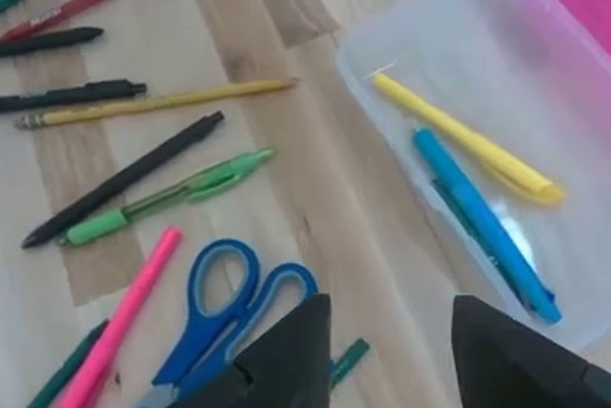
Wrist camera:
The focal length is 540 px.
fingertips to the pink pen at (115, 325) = Left: 5.4 inches, down: 4.1 inches and forward: 6.6 inches.
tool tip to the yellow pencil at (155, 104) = 11.6 inches.
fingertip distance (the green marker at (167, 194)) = 9.9 inches.
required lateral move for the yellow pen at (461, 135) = Right.
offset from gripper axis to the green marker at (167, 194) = Left: 4.6 inches and down: 1.7 inches.
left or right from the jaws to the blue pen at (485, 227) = Right.
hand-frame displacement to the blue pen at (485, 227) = Right: 2.8 inches, down: 2.1 inches and forward: 7.4 inches.
